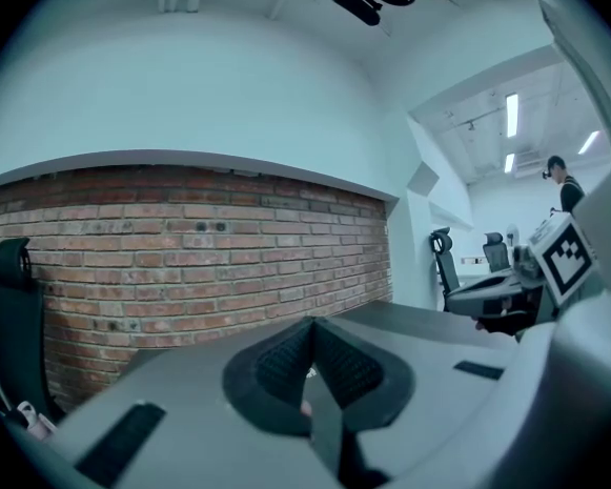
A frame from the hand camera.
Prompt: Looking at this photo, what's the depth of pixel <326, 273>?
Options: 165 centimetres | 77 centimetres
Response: 77 centimetres

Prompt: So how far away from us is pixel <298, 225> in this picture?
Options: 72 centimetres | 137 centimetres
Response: 72 centimetres

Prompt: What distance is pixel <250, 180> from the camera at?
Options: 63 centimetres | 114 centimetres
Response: 63 centimetres

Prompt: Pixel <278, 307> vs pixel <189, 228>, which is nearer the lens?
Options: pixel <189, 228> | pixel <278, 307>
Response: pixel <189, 228>

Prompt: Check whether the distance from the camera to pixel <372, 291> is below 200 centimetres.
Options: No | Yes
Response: Yes

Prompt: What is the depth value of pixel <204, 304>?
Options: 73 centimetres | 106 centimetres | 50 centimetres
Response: 50 centimetres

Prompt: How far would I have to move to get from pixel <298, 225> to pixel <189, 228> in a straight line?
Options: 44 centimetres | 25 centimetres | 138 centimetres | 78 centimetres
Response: 44 centimetres

